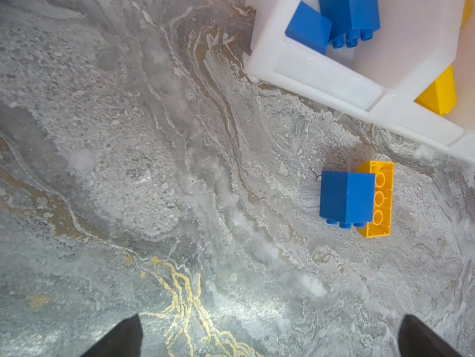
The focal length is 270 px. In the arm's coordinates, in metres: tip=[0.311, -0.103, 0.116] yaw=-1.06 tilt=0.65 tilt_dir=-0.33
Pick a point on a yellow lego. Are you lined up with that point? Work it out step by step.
Yellow lego: pixel (379, 227)
Where the gripper would land if it went straight down: (196, 248)
Offset right in the picture ≈ 0.165 m
Offset up in the picture ≈ -0.002 m
Picture right, in the arm's axes = (cos(yaw), sin(yaw)) = (cos(-1.06), sin(-1.06)) = (0.489, -0.872)
Picture up, in the arm's axes = (-sin(yaw), cos(yaw)) = (0.872, 0.489)
Move = offset right × picture right + offset up × picture up = 0.165 × (0.489, -0.872) + (-0.002) × (0.872, 0.489) = (0.079, -0.145) m
Target = tip + move = (0.311, -0.103) + (0.079, -0.145) = (0.390, -0.248) m
Distance to move = √(0.079² + (-0.145)²) = 0.165 m
Lined up (within 0.02 m)? 0.165 ≥ 0.02, so no
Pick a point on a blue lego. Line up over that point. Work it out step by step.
Blue lego: pixel (348, 189)
Where the gripper would land if it went straight down: (196, 248)
Offset right in the picture ≈ 0.110 m
Offset up in the picture ≈ 0.036 m
Picture right, in the arm's axes = (cos(yaw), sin(yaw)) = (cos(-1.06), sin(-1.06)) = (0.489, -0.872)
Picture up, in the arm's axes = (-sin(yaw), cos(yaw)) = (0.872, 0.489)
Move = offset right × picture right + offset up × picture up = 0.110 × (0.489, -0.872) + 0.036 × (0.872, 0.489) = (0.085, -0.078) m
Target = tip + move = (0.311, -0.103) + (0.085, -0.078) = (0.396, -0.181) m
Distance to move = √(0.085² + (-0.078)²) = 0.115 m
Lined up to begin with (within 0.02 m)? 0.115 ≥ 0.02, so no
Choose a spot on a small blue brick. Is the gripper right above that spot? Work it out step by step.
Small blue brick: pixel (308, 29)
Where the gripper would land if it went straight down: (196, 248)
Offset right in the picture ≈ 0.079 m
Offset up in the picture ≈ 0.147 m
Picture right, in the arm's axes = (cos(yaw), sin(yaw)) = (cos(-1.06), sin(-1.06)) = (0.489, -0.872)
Picture up, in the arm's axes = (-sin(yaw), cos(yaw)) = (0.872, 0.489)
Move = offset right × picture right + offset up × picture up = 0.079 × (0.489, -0.872) + 0.147 × (0.872, 0.489) = (0.167, 0.003) m
Target = tip + move = (0.311, -0.103) + (0.167, 0.003) = (0.478, -0.100) m
Distance to move = √(0.167² + 0.003²) = 0.167 m
Lined up (within 0.02 m)? 0.167 ≥ 0.02, so no
